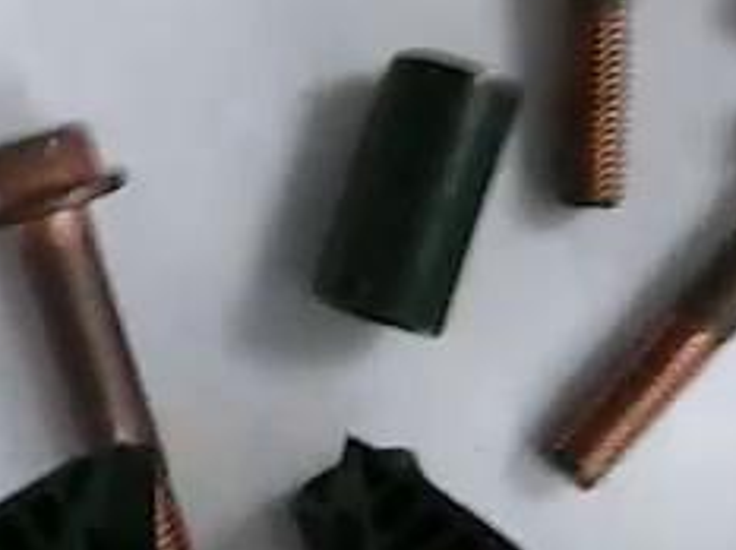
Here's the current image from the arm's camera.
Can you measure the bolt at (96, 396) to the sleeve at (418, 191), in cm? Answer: 4.7 cm.
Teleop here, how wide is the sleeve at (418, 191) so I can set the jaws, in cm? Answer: 1.8 cm.
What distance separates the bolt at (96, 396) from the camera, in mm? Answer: 173 mm.
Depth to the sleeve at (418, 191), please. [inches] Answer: 7.0 in.
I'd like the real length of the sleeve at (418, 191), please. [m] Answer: 0.035 m.
